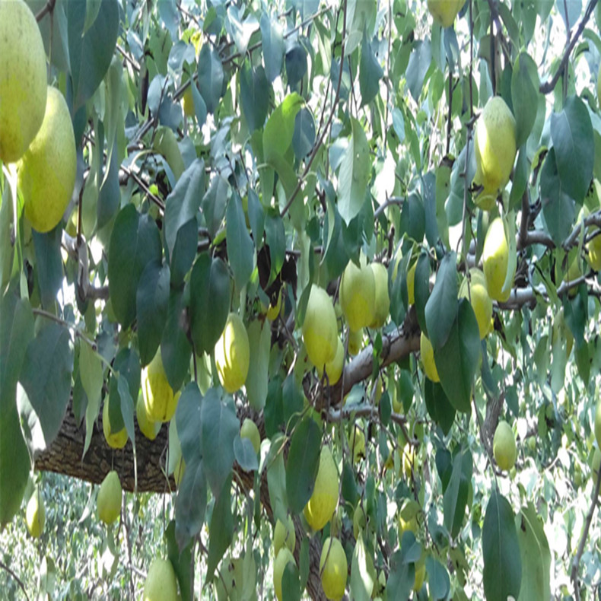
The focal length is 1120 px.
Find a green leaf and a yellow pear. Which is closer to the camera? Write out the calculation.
Green leaf: at (44, 386), depth ≈ 79.4 cm
Yellow pear: at (49, 166), depth ≈ 71.1 cm
Compare the depths: 71.1 < 79.4
Answer: yellow pear
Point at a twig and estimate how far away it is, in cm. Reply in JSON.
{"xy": [66, 325], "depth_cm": 82.9}
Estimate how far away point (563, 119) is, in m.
1.023
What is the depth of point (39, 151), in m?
0.706
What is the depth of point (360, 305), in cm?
120.6
